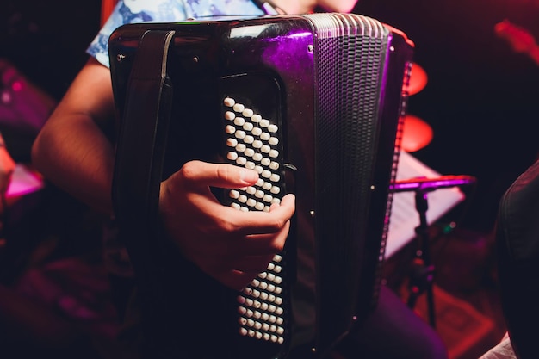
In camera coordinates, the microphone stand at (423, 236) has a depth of 45 inches.
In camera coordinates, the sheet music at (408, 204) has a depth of 58 inches.
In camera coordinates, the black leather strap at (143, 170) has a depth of 26 inches.
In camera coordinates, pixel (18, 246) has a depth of 69 inches.
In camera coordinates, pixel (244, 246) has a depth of 28 inches.
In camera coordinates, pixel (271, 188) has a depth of 29 inches.
